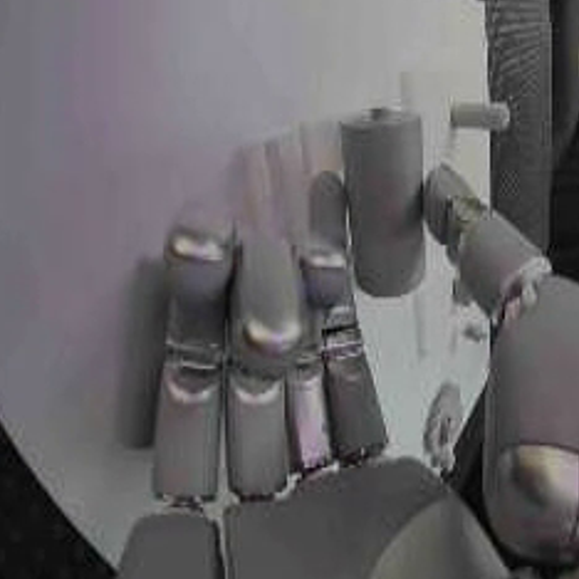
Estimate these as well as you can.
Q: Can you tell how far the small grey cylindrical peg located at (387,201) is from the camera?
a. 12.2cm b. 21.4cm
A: a
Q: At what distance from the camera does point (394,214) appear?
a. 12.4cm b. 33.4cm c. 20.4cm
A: a
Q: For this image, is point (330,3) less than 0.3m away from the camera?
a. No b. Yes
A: b
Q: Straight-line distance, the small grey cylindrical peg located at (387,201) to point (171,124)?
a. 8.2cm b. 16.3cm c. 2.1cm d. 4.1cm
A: a
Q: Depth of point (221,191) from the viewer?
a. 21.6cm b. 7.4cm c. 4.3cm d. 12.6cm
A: d
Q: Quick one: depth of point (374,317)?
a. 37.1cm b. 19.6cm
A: b
